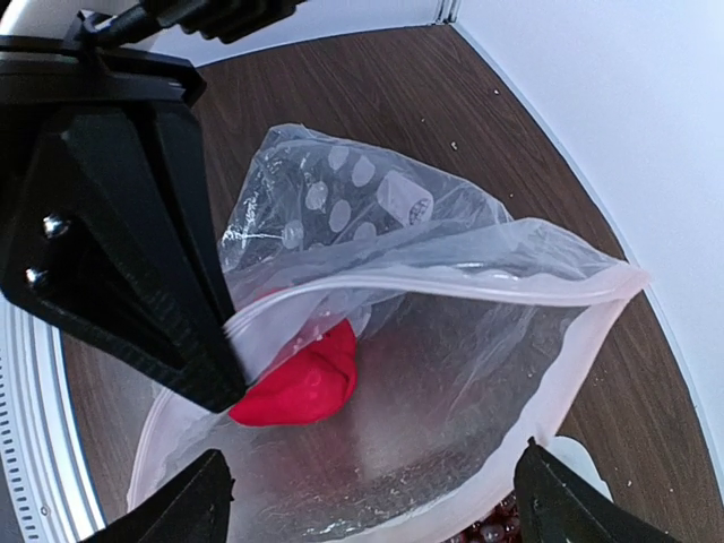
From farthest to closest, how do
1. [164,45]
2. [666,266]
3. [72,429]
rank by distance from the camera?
[164,45], [666,266], [72,429]

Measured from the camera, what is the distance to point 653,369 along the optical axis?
39.0cm

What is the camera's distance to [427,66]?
0.551m

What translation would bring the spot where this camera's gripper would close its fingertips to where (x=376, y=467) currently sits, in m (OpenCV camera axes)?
(0.006, 0.129, 0.231)

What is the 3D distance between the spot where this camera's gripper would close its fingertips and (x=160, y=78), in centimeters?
13.2

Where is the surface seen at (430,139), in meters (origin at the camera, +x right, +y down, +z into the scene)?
(0.083, -0.171, 0.483)

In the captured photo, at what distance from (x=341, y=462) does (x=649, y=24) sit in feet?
1.971

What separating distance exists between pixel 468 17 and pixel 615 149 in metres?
0.390

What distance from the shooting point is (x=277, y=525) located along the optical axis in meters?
0.291

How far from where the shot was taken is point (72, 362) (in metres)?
0.321

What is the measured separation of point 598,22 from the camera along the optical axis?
37.7cm

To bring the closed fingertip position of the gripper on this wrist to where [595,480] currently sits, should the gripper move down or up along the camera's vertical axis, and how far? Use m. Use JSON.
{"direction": "down", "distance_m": 0.113}

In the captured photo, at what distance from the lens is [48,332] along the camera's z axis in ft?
1.072

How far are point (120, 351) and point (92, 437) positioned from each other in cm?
33.4

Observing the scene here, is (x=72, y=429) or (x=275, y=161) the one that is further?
(x=275, y=161)

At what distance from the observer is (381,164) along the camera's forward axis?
1.487ft

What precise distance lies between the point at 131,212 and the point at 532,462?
0.111 m

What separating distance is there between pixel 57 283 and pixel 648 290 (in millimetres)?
609

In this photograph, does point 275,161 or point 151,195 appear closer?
point 151,195

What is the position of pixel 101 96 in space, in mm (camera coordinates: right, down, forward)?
(-62, -40, 68)

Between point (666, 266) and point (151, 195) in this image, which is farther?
point (666, 266)

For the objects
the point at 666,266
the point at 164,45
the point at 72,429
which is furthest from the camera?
the point at 164,45

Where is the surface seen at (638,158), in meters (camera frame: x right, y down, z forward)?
(0.363, -0.147, 0.411)

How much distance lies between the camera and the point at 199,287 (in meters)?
0.085

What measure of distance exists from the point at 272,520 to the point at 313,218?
0.311 meters

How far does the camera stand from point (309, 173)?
43.5 centimetres

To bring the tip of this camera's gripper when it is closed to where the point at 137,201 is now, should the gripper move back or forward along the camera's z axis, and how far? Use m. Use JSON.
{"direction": "back", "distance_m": 0.019}
